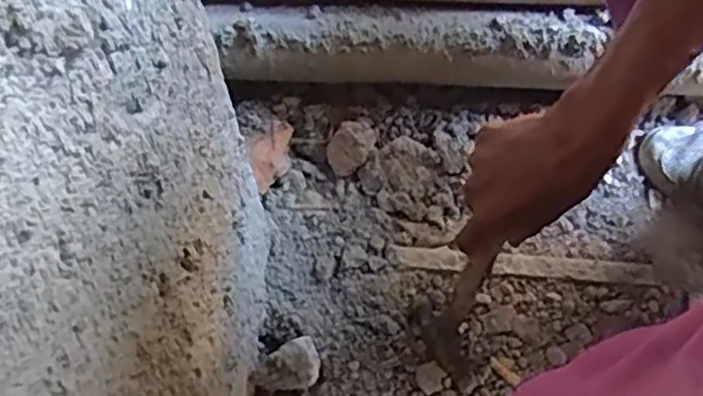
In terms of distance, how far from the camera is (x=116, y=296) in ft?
1.126

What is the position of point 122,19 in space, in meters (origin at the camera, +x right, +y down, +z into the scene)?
(-0.107, -0.083, 0.330)

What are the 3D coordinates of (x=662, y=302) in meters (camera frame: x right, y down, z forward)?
(0.320, 0.107, 0.727)

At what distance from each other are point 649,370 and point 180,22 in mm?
337

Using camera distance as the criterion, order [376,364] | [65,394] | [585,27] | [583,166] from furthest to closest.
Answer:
[585,27] → [376,364] → [583,166] → [65,394]

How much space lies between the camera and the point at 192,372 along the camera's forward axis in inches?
18.78

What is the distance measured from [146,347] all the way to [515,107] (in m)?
0.601

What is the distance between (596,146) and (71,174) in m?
0.327

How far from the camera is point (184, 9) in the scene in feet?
1.476

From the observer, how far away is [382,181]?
81.3 centimetres

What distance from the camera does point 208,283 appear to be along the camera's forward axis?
1.706 feet

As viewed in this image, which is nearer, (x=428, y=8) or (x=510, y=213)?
(x=510, y=213)

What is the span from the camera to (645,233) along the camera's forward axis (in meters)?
0.773

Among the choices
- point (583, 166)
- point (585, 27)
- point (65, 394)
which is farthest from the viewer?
point (585, 27)

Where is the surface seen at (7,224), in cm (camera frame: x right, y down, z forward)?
(-11.9, 0.9, 24.5)

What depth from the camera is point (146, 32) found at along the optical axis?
0.362 metres

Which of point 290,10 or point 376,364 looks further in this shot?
point 290,10

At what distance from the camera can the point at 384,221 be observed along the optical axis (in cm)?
78.8

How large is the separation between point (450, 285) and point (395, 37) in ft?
0.932

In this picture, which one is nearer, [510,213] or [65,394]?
[65,394]

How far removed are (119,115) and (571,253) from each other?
1.820ft

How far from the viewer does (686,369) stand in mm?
368

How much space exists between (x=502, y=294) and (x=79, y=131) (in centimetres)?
53.1
